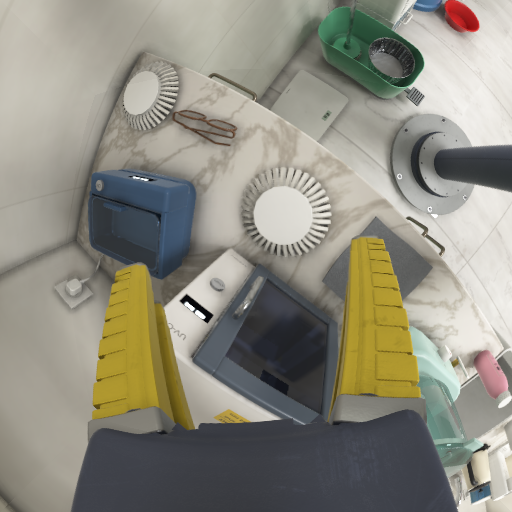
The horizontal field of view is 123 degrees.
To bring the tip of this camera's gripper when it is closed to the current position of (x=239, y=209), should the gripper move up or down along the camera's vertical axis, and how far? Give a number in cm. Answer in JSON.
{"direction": "up", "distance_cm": 10.1}

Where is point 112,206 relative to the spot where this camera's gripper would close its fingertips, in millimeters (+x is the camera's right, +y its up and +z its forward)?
(-248, 101, 213)

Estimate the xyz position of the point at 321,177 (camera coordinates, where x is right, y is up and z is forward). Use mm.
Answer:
(111, 132, 377)

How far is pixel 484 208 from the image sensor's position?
35.97 inches

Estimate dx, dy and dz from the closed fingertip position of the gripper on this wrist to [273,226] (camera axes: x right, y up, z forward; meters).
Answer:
(0.033, 0.063, 0.250)

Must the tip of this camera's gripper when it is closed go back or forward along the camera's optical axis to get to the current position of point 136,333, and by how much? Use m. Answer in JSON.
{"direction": "back", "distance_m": 0.064}

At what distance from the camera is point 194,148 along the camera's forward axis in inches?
16.40

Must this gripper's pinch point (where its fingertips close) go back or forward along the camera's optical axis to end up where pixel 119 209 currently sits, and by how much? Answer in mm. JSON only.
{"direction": "forward", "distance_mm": 210}

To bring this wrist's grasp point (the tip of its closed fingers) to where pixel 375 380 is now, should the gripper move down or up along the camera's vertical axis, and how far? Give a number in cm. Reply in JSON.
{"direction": "down", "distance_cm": 2.0}

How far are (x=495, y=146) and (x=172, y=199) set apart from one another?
0.921 meters

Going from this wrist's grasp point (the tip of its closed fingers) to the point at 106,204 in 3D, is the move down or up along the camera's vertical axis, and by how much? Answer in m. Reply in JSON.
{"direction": "up", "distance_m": 0.106}

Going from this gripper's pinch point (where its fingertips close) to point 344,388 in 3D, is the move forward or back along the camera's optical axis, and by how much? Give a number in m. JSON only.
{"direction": "back", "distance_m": 0.091}

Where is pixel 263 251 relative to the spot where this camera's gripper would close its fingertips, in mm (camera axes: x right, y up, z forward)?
(18, 23, 308)

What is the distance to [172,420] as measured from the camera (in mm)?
58

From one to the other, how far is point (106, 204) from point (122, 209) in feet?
0.131

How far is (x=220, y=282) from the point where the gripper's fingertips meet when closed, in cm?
21.5

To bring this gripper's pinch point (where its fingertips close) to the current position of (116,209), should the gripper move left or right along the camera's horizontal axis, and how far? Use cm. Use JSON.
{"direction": "left", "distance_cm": 23.7}

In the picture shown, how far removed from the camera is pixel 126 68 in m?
0.367

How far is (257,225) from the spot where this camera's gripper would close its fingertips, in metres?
0.265
